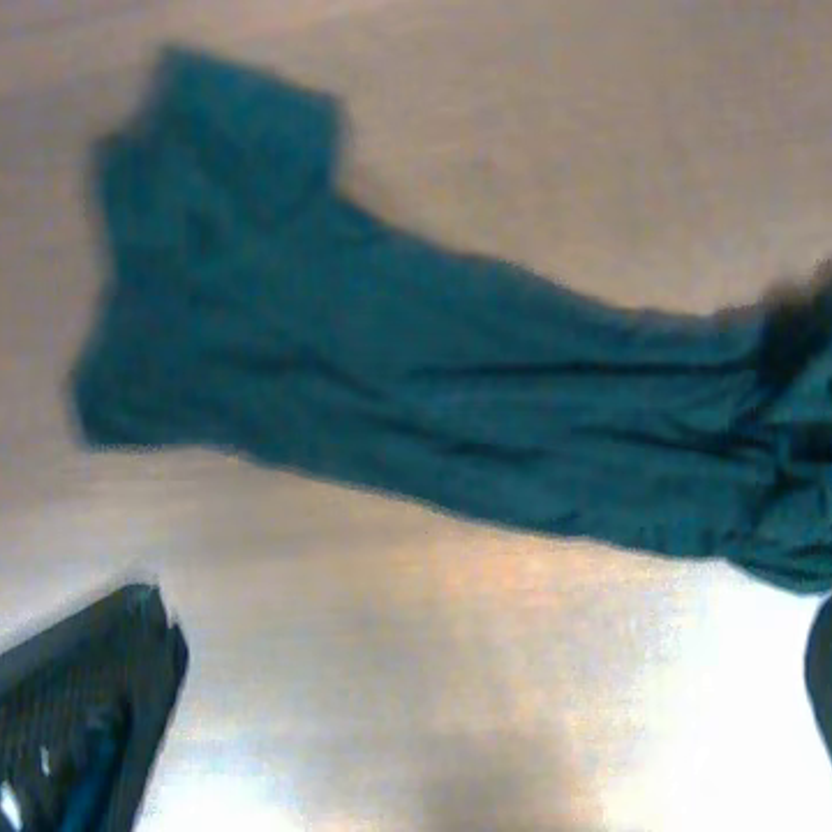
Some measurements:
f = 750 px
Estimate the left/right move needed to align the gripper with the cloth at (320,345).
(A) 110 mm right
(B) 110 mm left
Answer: B
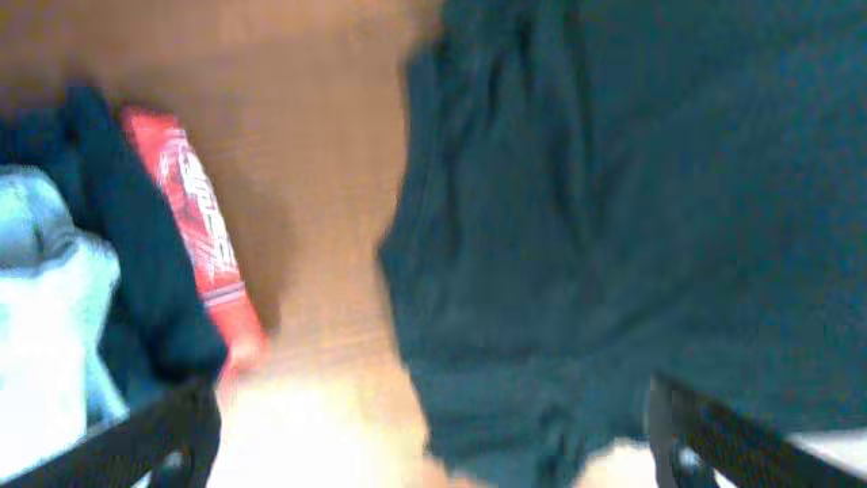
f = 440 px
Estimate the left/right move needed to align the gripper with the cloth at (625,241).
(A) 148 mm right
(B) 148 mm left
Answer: A
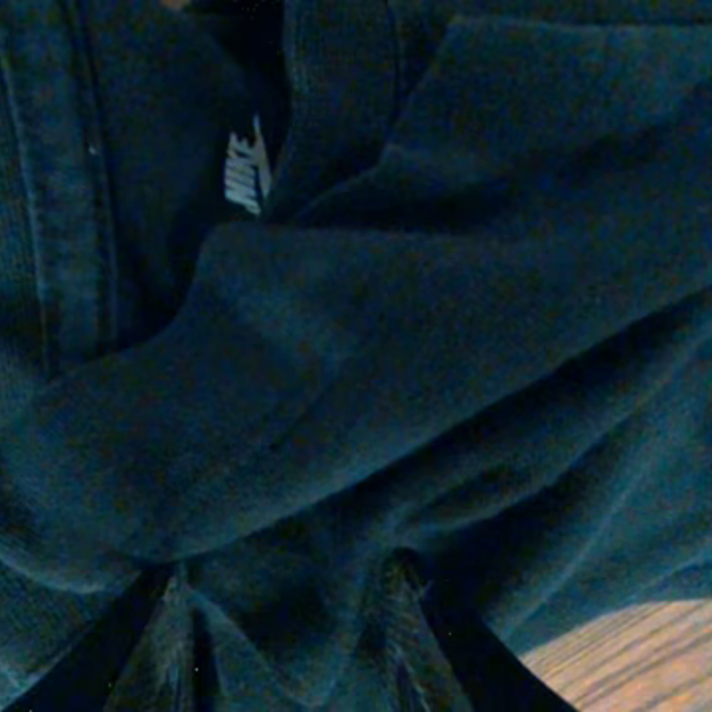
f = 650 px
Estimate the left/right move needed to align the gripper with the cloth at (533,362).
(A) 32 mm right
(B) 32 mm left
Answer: A
